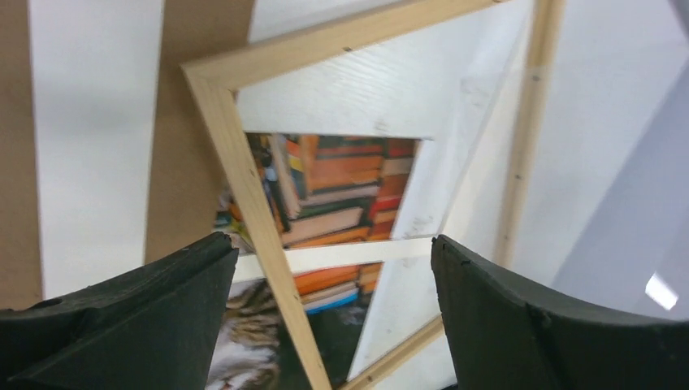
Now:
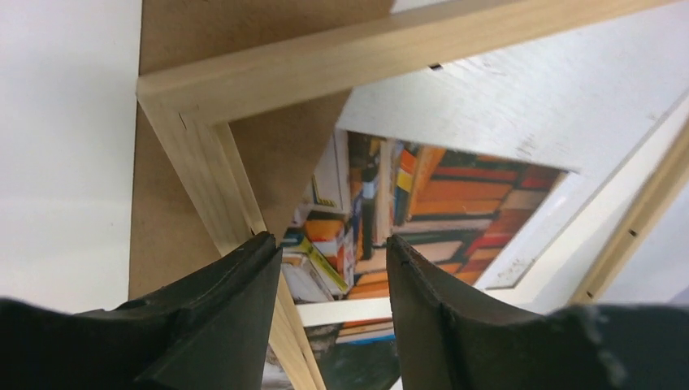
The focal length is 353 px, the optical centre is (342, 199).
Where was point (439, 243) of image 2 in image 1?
[343, 211]
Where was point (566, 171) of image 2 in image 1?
[420, 140]
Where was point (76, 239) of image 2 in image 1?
[59, 238]
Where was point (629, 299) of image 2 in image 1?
[536, 245]
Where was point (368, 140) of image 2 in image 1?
[258, 137]
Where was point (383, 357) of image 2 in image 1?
[333, 326]
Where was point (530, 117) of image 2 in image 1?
[373, 104]
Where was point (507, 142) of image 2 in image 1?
[363, 124]
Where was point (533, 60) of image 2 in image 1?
[357, 66]
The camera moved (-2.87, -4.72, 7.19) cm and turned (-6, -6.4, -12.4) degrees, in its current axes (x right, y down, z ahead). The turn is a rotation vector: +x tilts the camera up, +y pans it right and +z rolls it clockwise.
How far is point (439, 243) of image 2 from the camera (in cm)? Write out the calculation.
Match in image 1: (343, 211)
Lens distortion: small
Without the rotation = (343, 211) rotated by (6, 6.4, 12.4) degrees = (384, 178)
Parallax in y = 178 - 243 = -65 px
Pixels from centre = 178 - 199 = -21 px
Depth = (focal length * move down - pixels from centre * move ahead) / parallax = (353 * (-4.72) - (-21) * 7.19) / (-65) = (-1666.16 - (-150.99)) / (-65) = -1515.17 / (-65) = 23.3 cm
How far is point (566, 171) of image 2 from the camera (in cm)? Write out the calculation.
Match in image 1: (420, 140)
Lens distortion: small
Without the rotation = (420, 140) rotated by (6, 6.4, 12.4) degrees = (480, 122)
Parallax in x = 480 - 566 = -86 px
Pixels from centre = 480 - 342 = 138 px
Depth = (focal length * move right - pixels from centre * move ahead) / parallax = (353 * (-2.87) - 138 * 7.19) / (-86) = (-1013.11 - 992.22) / (-86) = -2005.33 / (-86) = 23.3 cm
